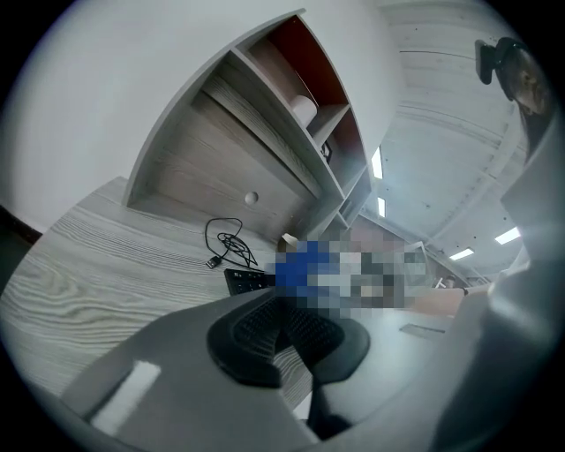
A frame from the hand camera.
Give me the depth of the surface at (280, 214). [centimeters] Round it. Around 58 centimetres
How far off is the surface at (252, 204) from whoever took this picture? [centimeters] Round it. Around 48 centimetres
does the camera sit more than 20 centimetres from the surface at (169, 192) Yes
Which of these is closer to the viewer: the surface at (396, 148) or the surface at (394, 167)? The surface at (396, 148)
